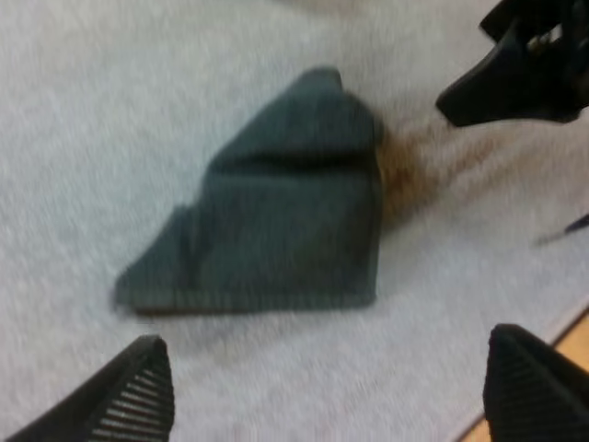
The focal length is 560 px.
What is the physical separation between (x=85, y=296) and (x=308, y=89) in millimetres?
248

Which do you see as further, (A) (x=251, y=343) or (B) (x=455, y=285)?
(B) (x=455, y=285)

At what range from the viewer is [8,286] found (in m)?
0.381

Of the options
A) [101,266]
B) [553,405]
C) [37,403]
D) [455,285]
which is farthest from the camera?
[455,285]

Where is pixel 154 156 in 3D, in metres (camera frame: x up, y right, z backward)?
(0.060, -0.121, -0.446)

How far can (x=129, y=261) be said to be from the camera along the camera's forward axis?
1.326ft

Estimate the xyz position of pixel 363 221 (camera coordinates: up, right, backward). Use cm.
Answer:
(0.8, 4.5, -44.9)

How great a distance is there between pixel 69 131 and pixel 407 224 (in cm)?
27.9

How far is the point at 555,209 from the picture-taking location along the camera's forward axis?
498 millimetres

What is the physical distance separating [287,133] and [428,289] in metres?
0.168

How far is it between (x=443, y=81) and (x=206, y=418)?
372mm

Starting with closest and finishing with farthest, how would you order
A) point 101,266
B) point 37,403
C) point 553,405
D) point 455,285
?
point 553,405 < point 37,403 < point 101,266 < point 455,285

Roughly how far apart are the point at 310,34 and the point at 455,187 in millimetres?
200

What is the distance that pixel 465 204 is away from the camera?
48.1cm

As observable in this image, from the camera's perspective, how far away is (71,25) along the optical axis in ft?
1.599

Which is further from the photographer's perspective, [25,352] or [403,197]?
[403,197]

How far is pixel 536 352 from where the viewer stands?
8.6 centimetres

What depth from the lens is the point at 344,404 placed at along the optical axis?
1.278 ft

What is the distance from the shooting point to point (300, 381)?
390 mm

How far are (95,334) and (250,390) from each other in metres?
0.111

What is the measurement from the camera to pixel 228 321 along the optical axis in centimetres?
39.9

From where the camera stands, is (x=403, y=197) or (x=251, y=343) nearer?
(x=251, y=343)

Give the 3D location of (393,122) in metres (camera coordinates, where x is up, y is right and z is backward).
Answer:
(0.098, 0.078, -0.505)
